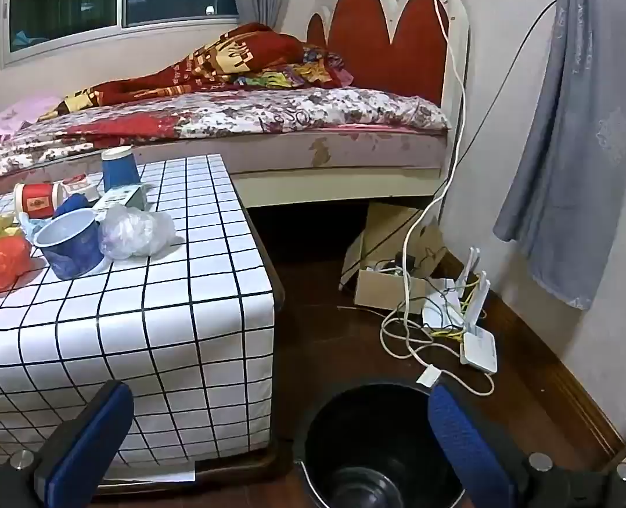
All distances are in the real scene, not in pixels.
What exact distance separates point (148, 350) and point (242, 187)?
0.644 metres

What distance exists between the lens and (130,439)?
0.360m

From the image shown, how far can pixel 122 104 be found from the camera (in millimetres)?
1190

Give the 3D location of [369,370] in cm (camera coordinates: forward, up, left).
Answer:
(80.8, -27.2, -13.6)

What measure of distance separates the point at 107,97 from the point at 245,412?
150.4cm

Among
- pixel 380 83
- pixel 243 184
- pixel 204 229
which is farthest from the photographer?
pixel 380 83

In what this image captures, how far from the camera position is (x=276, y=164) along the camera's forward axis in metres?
0.879

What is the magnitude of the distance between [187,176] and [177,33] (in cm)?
178.4

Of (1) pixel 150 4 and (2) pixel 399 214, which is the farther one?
(1) pixel 150 4

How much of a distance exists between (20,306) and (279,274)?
2.839ft

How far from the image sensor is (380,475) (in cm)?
54.7

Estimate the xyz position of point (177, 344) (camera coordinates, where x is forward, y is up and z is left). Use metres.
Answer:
(0.304, -0.083, 0.124)

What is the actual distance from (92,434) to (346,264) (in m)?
1.068

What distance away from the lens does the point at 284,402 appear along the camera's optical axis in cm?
71.0

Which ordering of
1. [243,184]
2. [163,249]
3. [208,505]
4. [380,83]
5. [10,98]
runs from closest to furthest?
[163,249] < [208,505] < [243,184] < [380,83] < [10,98]

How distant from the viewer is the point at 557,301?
75.0cm

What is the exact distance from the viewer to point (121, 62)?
171.4cm

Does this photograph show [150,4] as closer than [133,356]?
No

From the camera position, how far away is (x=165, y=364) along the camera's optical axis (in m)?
0.311

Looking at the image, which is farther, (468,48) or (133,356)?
(468,48)

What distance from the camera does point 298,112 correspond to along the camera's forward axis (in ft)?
2.818

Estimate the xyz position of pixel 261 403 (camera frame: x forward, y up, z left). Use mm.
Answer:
(393, -177, 60)

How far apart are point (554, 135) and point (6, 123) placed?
198.3cm
